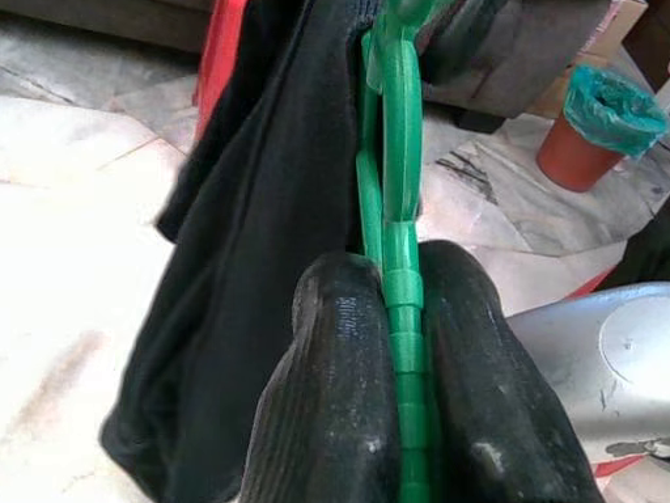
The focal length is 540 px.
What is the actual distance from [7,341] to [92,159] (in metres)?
0.436

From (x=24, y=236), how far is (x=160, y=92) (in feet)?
1.721

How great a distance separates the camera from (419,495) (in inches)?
2.50

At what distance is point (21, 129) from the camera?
3.628 ft

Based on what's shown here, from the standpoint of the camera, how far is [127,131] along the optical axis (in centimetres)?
119.7

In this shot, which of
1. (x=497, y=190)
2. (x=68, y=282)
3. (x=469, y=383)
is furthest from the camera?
(x=497, y=190)

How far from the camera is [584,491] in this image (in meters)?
0.060

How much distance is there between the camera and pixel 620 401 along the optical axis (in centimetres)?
24.3

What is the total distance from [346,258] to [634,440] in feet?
0.772

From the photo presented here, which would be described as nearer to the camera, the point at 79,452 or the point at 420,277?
the point at 420,277

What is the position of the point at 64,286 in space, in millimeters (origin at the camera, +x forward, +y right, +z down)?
(919, -463, 60)

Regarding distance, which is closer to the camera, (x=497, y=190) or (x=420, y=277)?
(x=420, y=277)

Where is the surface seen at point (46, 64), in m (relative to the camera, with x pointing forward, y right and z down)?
(1.247, -0.676, -0.438)

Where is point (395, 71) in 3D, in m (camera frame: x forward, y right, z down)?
(0.081, 0.009, -0.028)

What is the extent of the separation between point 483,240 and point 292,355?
136.4 cm

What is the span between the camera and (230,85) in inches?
9.47

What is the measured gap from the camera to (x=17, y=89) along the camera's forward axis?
46.07 inches

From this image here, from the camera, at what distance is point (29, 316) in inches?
34.18

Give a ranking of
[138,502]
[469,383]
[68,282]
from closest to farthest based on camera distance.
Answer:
[469,383], [138,502], [68,282]

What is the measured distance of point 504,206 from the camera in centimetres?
149.6

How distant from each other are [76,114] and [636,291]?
3.986 ft

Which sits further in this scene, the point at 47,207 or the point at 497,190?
the point at 497,190

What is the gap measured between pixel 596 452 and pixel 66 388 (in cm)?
78.0
